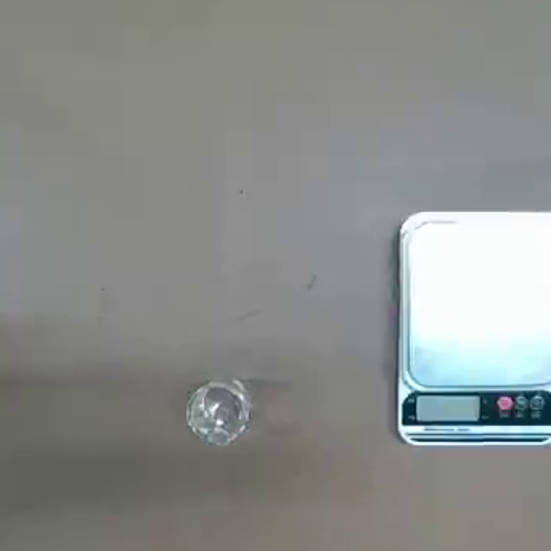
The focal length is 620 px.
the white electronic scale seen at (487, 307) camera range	52.5 centimeters.
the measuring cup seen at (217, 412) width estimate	5.7 centimeters.
